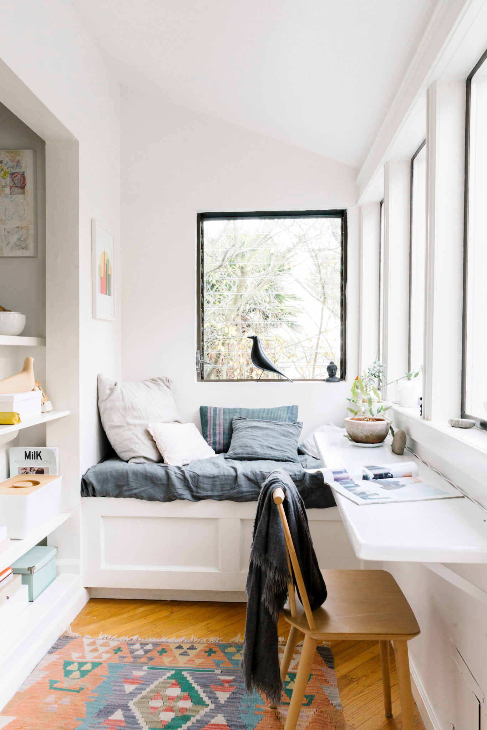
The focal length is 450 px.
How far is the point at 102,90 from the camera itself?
2592 millimetres

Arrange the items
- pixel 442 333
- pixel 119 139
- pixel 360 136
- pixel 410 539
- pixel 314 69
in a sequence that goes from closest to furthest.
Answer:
pixel 410 539 < pixel 442 333 < pixel 314 69 < pixel 360 136 < pixel 119 139

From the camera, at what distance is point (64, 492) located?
227 cm

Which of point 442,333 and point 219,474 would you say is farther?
point 219,474

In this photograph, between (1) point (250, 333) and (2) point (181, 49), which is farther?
(1) point (250, 333)

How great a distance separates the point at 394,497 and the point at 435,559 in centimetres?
32

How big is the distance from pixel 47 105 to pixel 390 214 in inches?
64.4

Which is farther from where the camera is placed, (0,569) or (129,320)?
(129,320)

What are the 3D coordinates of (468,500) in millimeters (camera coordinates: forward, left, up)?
(1308, -651, -392)

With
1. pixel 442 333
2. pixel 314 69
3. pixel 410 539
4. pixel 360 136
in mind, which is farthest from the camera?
pixel 360 136

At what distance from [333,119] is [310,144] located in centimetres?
39

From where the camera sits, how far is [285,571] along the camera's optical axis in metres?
1.33

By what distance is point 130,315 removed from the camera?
118 inches

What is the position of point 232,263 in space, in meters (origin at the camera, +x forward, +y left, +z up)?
(3.08, 0.07, 0.69)

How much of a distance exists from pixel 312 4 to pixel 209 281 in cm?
167

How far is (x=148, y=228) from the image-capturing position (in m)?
2.98

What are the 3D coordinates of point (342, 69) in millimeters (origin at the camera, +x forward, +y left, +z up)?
(1998, -436, 1304)

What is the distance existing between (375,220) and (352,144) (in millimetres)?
499

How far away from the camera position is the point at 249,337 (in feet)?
9.48

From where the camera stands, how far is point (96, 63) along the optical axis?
2.47 meters

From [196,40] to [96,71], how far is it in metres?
0.66

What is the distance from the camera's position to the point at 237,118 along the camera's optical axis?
2832mm

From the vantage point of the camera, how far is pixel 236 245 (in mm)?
3082
